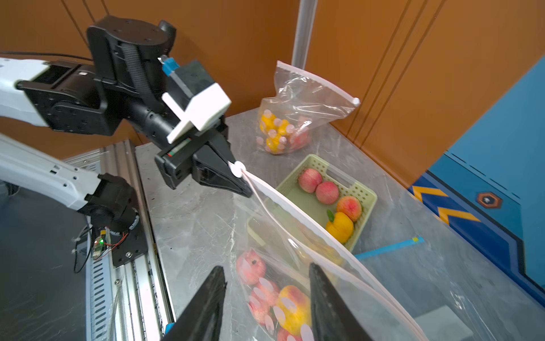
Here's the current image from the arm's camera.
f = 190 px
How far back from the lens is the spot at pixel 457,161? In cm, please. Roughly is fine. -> About 50 cm.
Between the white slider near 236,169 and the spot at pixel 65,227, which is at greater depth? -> The spot at pixel 65,227.
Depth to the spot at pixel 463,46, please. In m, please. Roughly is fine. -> About 0.42 m.
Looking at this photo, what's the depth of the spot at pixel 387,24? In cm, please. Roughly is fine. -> About 53 cm.
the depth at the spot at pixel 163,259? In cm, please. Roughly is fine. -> About 45 cm.
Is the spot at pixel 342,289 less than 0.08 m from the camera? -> No.
